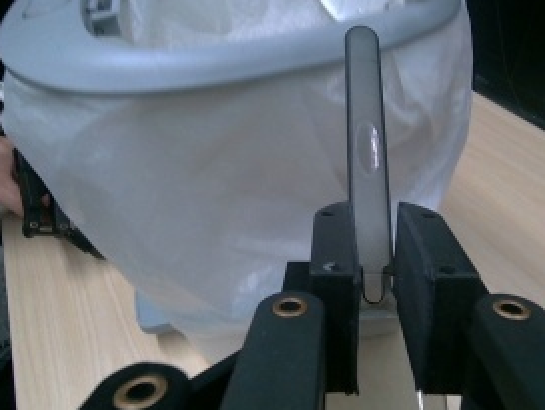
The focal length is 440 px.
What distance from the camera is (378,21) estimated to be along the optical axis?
0.535 feet

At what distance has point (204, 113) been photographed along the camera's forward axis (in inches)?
6.45

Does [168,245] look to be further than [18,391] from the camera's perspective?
No

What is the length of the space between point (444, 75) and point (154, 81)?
0.381ft

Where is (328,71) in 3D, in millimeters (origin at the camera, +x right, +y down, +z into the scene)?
(21, -49, 158)

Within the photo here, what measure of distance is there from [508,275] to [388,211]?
0.33 meters

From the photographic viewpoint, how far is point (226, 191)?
18.8 cm

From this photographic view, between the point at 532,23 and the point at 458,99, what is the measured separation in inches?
60.78

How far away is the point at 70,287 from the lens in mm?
410

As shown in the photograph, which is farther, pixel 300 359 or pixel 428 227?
pixel 428 227

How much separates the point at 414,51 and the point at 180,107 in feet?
0.30

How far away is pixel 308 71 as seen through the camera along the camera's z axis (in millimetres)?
157

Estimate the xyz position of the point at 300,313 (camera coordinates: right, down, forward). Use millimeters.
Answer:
(5, 17, 68)

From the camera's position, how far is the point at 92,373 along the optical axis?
346 mm

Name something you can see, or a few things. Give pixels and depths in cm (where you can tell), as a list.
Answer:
- white bag (238,197): 19.1 cm
- clear plastic spoon (366,167)

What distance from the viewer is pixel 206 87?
0.16 metres

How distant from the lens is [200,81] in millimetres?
155

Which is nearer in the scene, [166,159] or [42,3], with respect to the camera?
[166,159]
